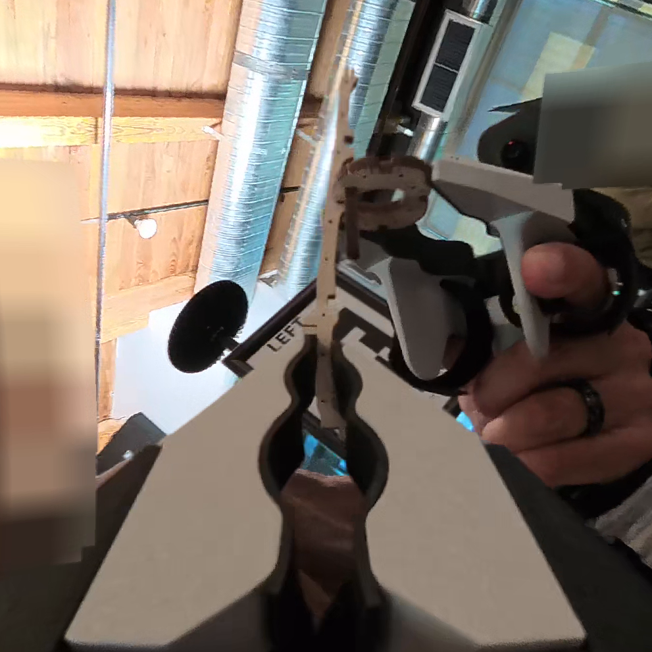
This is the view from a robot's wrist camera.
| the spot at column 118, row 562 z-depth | 0.07m |
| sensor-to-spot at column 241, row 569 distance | 0.07m |
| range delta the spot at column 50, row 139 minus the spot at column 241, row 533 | 2.53m |
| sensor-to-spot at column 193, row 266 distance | 4.28m |
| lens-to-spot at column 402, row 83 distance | 4.96m |
